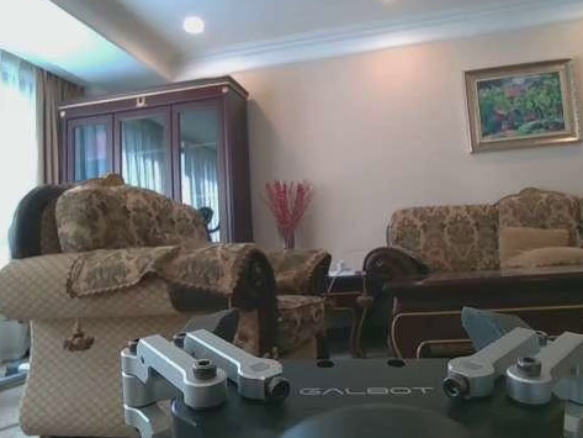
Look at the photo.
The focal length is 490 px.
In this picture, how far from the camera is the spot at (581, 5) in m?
3.45 meters.
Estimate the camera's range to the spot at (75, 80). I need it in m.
4.33 meters.
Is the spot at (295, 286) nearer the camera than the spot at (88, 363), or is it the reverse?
The spot at (88, 363).
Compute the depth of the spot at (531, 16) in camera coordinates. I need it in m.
3.54 meters.
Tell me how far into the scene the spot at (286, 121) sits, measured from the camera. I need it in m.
4.02 meters.
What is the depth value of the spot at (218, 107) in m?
3.73 meters.
